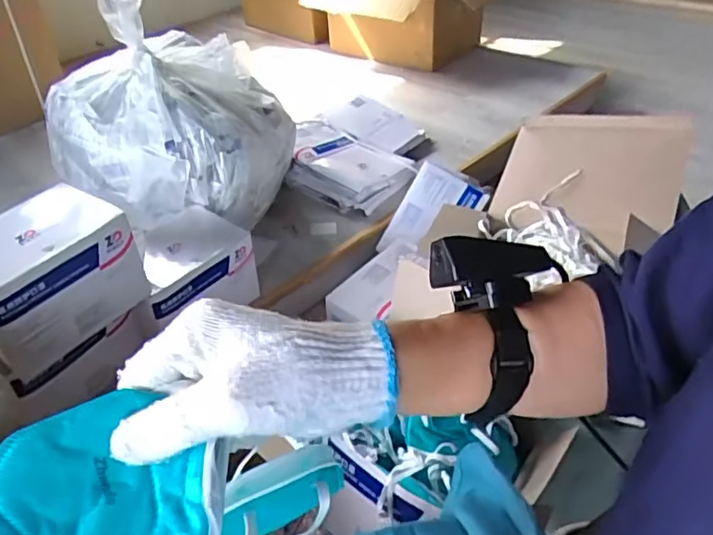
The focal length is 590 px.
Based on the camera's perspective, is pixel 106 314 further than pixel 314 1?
No

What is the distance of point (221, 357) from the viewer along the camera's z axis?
0.286 meters

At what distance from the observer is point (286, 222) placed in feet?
4.676

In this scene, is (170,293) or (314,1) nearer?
(170,293)

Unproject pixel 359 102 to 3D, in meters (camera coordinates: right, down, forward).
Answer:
(0.010, -0.498, 1.748)

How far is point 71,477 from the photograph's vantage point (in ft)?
0.893

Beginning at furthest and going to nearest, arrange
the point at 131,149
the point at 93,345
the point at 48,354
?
the point at 131,149
the point at 93,345
the point at 48,354

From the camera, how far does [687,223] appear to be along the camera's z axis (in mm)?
332

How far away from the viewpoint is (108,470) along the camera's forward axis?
0.917ft

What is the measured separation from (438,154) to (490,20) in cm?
132.4

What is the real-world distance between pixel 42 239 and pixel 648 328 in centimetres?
84.0

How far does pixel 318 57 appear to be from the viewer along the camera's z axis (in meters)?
2.121

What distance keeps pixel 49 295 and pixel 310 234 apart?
0.674m

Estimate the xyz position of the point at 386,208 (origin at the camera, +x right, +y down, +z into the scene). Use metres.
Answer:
(0.074, -0.150, 1.477)

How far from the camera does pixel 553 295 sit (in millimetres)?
374

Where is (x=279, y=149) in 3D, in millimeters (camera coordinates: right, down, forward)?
(-181, -277, 1348)

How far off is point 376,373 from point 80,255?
2.343 ft

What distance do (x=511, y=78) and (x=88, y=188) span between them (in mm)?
1589

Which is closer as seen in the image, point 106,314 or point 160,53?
point 106,314

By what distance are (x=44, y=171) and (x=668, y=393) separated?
1.797 meters

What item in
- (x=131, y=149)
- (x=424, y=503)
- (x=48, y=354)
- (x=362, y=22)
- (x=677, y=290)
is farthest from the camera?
(x=362, y=22)

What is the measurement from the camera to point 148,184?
115.9 cm

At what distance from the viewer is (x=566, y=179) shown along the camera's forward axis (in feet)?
2.957
